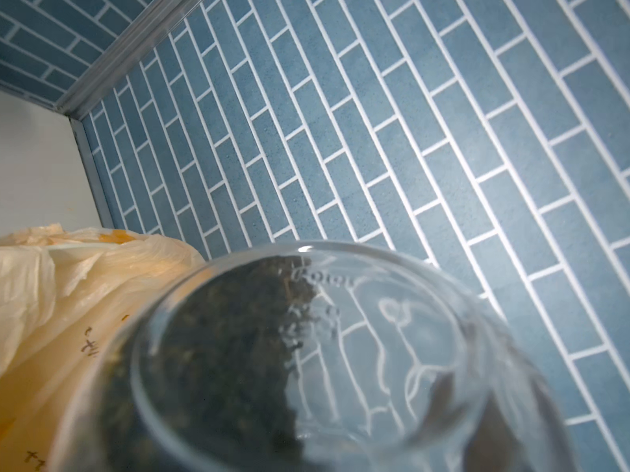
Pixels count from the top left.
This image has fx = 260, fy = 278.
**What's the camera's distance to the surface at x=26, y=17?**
0.400 m

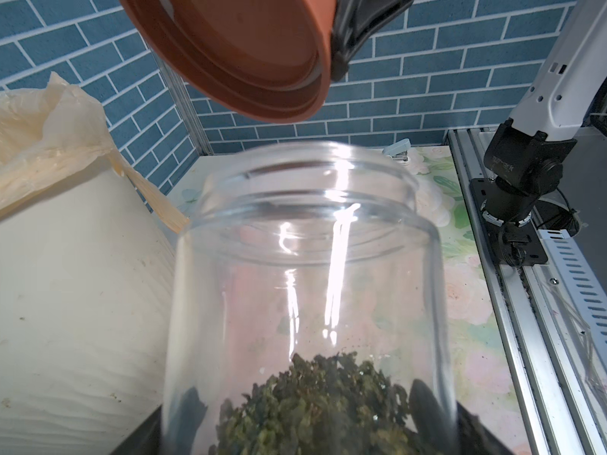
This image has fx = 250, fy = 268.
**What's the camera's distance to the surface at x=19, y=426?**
0.140 m

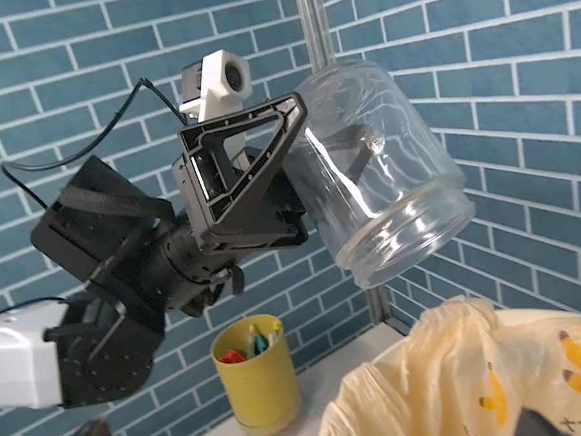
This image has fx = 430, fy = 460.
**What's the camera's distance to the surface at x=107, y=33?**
0.658 m

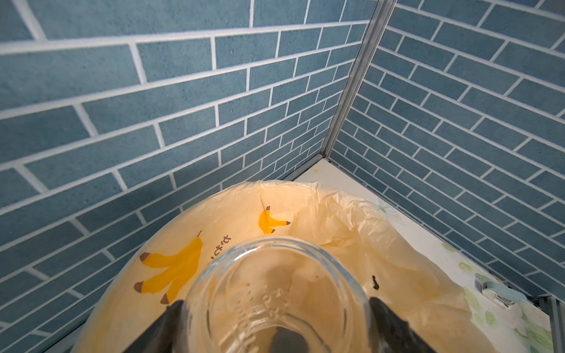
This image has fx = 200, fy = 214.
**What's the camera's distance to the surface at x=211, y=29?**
0.233 m

